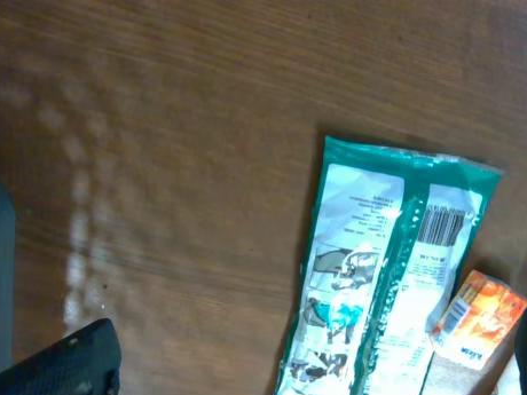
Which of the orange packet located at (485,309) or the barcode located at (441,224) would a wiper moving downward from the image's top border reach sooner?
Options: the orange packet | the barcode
the barcode
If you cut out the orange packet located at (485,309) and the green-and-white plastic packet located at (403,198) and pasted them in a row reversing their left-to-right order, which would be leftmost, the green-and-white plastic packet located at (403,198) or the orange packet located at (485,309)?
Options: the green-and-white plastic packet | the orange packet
the orange packet
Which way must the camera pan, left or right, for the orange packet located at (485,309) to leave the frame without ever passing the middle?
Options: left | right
left
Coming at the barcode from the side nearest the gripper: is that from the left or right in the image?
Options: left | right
left
